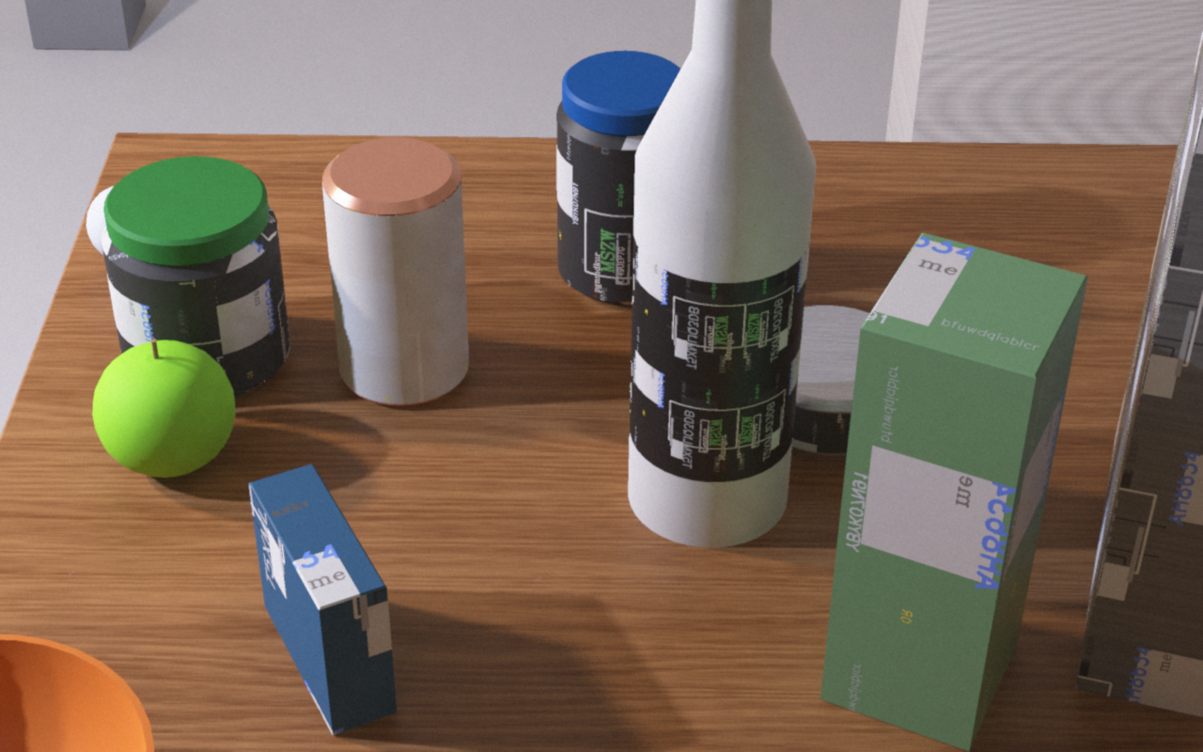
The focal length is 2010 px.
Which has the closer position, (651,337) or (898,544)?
(898,544)

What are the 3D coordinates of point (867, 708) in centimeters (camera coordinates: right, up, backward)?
(11.2, -14.0, -84.7)

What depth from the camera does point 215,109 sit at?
276.8 cm

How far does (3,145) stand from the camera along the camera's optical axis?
8.827 ft

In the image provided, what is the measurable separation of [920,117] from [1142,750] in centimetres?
147.9

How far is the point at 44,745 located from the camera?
31.92 inches

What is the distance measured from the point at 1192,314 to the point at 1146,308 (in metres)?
0.164

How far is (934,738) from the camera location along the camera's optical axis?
2.752 feet

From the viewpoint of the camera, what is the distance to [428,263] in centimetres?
95.9

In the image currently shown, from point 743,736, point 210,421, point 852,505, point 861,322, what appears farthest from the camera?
point 861,322

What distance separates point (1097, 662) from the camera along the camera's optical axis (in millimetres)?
849

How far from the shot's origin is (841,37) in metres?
2.944

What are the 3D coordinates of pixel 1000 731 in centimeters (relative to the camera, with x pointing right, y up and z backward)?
(16.7, -14.9, -84.4)

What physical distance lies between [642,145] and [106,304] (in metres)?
0.371

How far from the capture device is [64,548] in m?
0.928

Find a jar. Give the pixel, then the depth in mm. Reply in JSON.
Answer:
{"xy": [198, 264], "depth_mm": 961}

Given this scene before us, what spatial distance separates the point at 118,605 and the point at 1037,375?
16.77 inches
